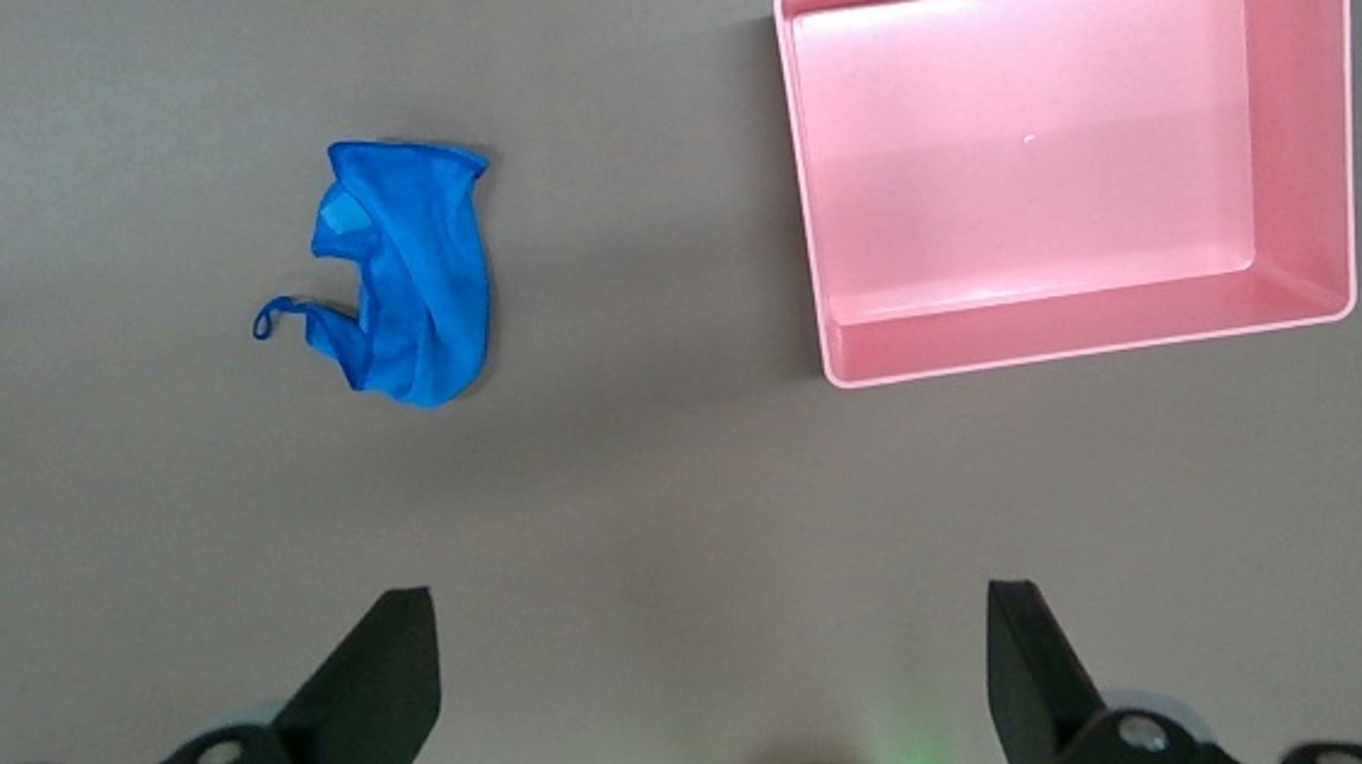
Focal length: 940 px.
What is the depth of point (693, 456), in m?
0.68
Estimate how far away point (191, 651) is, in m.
0.72
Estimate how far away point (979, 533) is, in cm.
69.1
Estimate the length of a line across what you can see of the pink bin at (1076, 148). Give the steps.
Physical size ≈ 33.2 cm
Edges: (801, 185), (1348, 109)
Apparent size = sqrt((1348 - 801)^2 + (185 - 109)^2) = 552 px
